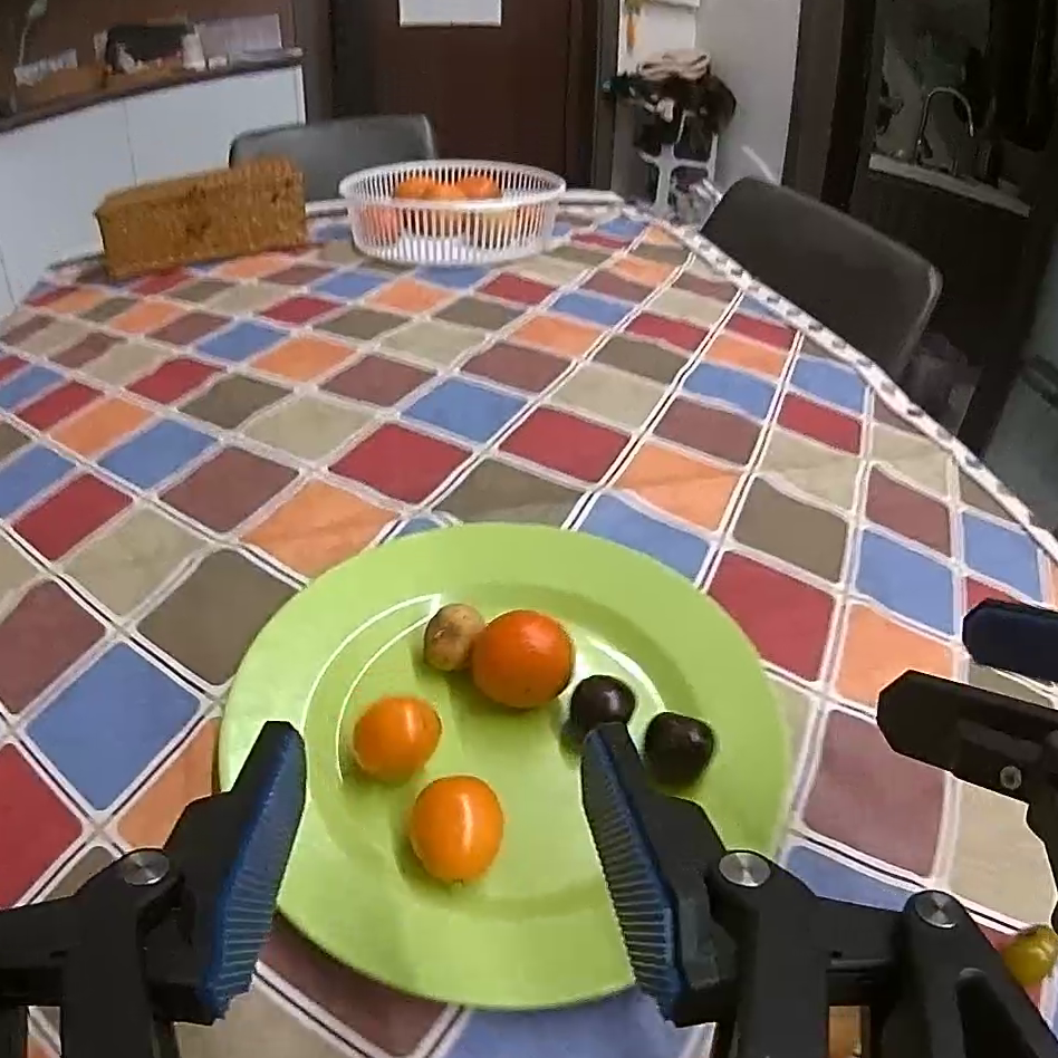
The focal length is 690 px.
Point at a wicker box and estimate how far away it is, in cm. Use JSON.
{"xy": [224, 211], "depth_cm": 70.4}
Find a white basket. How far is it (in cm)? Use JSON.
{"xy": [404, 231], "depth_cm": 65.5}
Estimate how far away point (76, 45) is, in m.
1.32
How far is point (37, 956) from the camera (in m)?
0.07
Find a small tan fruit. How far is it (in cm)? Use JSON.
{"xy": [453, 630], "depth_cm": 27.5}
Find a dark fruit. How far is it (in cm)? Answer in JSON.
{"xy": [676, 744], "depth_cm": 23.4}
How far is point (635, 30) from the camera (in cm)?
161.9
